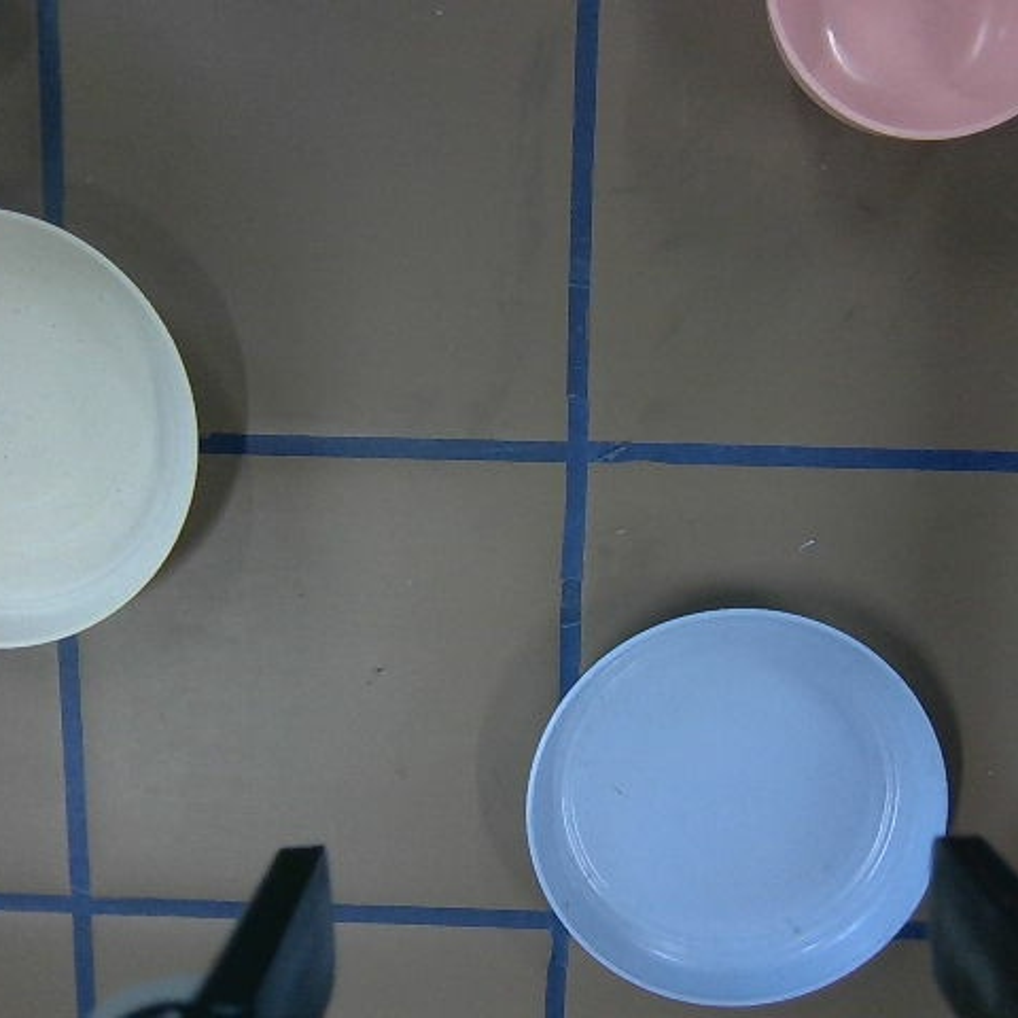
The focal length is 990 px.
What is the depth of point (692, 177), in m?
0.449
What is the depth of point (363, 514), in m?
0.472
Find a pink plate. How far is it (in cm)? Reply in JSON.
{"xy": [908, 68], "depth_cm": 43.4}
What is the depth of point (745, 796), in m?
0.488
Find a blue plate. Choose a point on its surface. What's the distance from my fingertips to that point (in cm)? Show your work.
Where the fingertips would meet: at (624, 864), depth ≈ 16.0 cm
Blue plate: at (739, 785), depth ≈ 48.8 cm
Forward = object depth - fingertip depth = 48.8 - 16.0 = 32.8 cm
Right of the fingertips ≈ 8.1 cm
Down from the fingertips ≈ 7.9 cm
Total distance = sqrt(forward^2 + right^2 + down^2) = sqrt(32.8^2 + 8.1^2 + 7.9^2) = 34.7 cm
